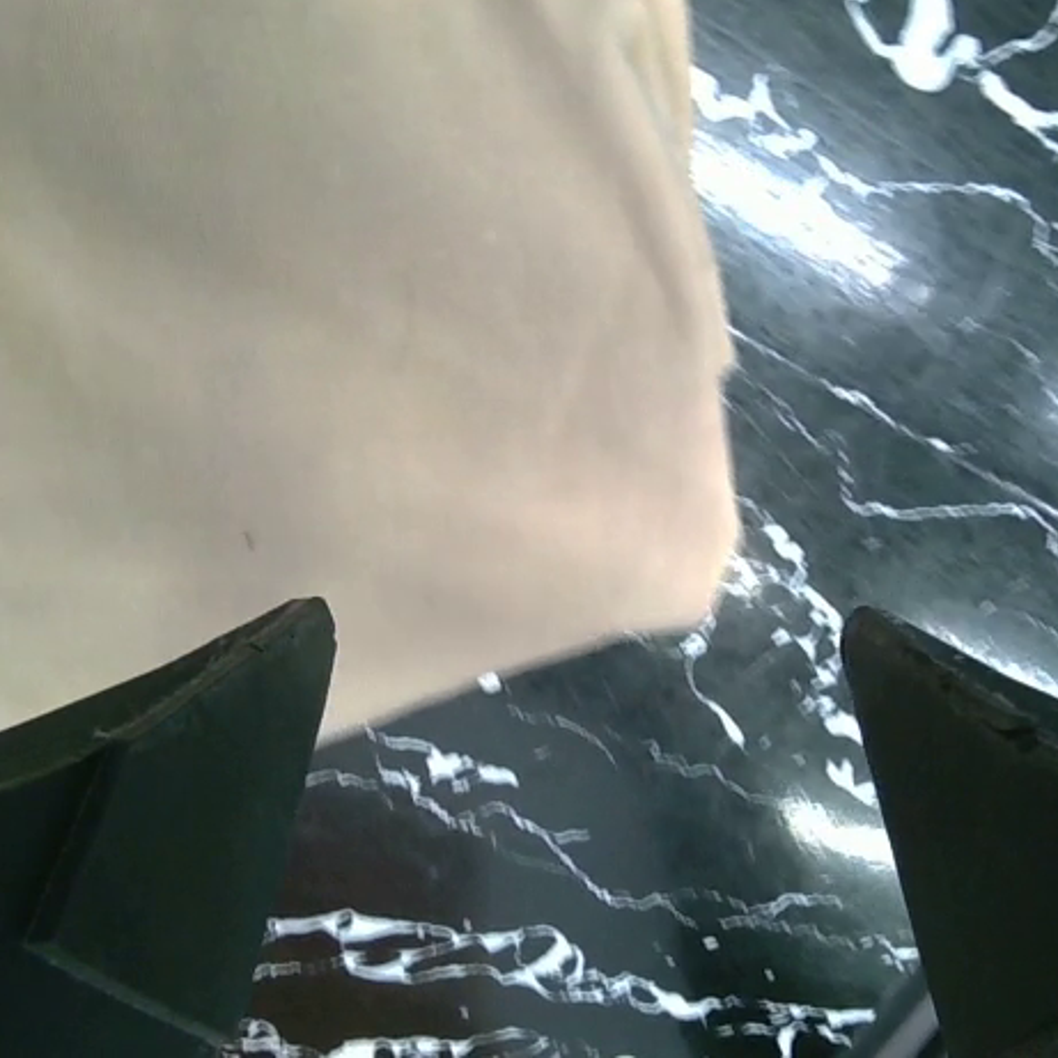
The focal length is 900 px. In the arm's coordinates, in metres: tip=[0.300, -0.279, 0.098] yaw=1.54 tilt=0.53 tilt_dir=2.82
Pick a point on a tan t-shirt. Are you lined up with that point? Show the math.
Tan t-shirt: pixel (288, 276)
Spot straight below the gripper: (557, 534)
Error right in the image ≈ -0.050 m
Error up in the image ≈ 0.053 m
Image right, in the arm's axes = (cos(yaw), sin(yaw)) = (cos(1.54), sin(1.54)) = (0.031, 1.000)
Image up, in the arm's axes = (-sin(yaw), cos(yaw)) = (-1.000, 0.031)
Move = error right · image right + error up · image up = -0.050 · (0.031, 1.000) + 0.053 · (-1.000, 0.031) = (-0.055, -0.048) m
Goal = tip + move = (0.300, -0.279) + (-0.055, -0.048) = (0.245, -0.327) m
Distance to move = √((-0.055)² + (-0.048)²) = 0.073 m
Lined up (within 0.02 m)? 0.073 ≥ 0.02, so no
